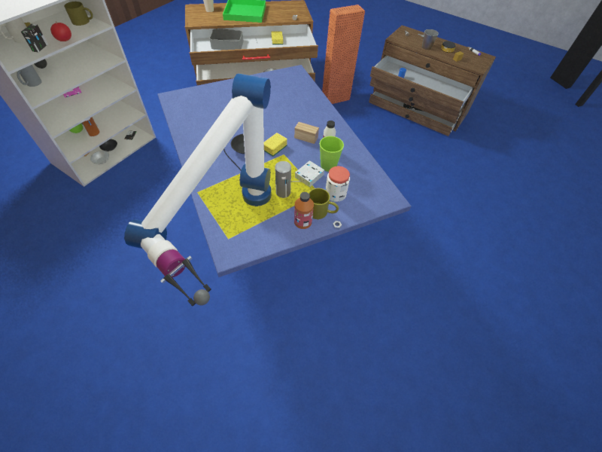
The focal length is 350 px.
(1) Give me the range from the camera to the mug at pixel x=321, y=198. [m]
Solution: 1.21m
(2) How much farther from the camera is the block at pixel x=306, y=132 than the ball at pixel x=202, y=297? [m]
Solution: 0.52m
(3) Find how much deeper point x=328, y=104 is than the jar at pixel x=338, y=183 in this image. [m]
Solution: 0.41m
(4) Judging by depth only, is point x=318, y=121 nearer to the viewer than point x=306, y=250?
Solution: yes
(5) What distance separates point x=484, y=319 from the camera? [m]
Solution: 1.65m
(6) Please tell me the depth of point x=339, y=185 as seen from the camera. [m]
Solution: 1.17m
